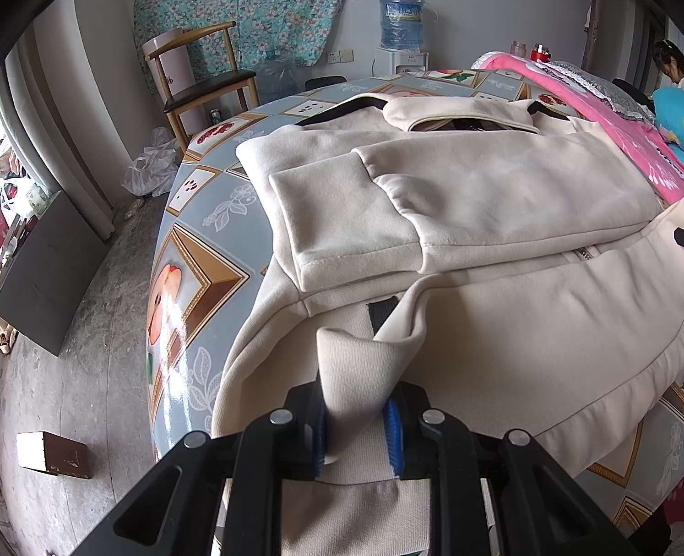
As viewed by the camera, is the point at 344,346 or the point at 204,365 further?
the point at 204,365

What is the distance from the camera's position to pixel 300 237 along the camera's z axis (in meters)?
0.16

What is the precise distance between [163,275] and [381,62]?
6.185 feet

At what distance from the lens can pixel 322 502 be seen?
9.0 centimetres

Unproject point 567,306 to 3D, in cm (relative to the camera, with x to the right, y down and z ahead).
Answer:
(13.0, 1.4, 12.5)

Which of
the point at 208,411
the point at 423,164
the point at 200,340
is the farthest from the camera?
the point at 423,164

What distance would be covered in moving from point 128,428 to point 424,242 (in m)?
0.88

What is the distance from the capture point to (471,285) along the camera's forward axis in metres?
0.14

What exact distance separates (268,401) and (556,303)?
165 mm

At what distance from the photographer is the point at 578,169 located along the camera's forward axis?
209 mm

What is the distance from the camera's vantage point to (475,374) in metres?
0.12

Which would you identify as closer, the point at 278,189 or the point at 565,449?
the point at 565,449

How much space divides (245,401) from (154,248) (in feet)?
3.59

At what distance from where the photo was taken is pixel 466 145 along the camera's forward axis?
0.23 m

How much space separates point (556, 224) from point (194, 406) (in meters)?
0.26

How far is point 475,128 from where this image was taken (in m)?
0.27

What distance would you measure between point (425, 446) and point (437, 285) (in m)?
0.09

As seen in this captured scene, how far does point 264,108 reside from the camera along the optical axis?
15.31 inches

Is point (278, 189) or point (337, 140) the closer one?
point (278, 189)

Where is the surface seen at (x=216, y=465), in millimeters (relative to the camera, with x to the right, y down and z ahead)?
(-35, 51, 59)

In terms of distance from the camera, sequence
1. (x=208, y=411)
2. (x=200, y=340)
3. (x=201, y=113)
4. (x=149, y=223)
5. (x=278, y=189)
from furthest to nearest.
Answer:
(x=201, y=113) → (x=149, y=223) → (x=278, y=189) → (x=200, y=340) → (x=208, y=411)

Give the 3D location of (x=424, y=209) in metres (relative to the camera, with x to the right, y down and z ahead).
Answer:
(0.052, -0.045, 0.171)

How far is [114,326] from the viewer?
0.74 metres
